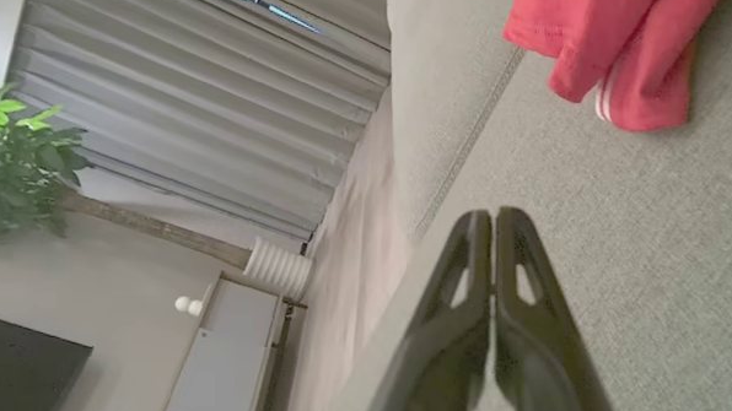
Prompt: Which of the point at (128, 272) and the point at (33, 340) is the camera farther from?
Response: The point at (128, 272).

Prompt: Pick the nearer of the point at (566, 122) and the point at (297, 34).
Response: The point at (566, 122).

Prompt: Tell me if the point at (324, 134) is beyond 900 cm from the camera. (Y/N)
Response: N.

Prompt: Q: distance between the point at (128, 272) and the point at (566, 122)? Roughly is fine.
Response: 355 cm.

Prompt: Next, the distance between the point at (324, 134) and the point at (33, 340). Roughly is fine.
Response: 193 cm.

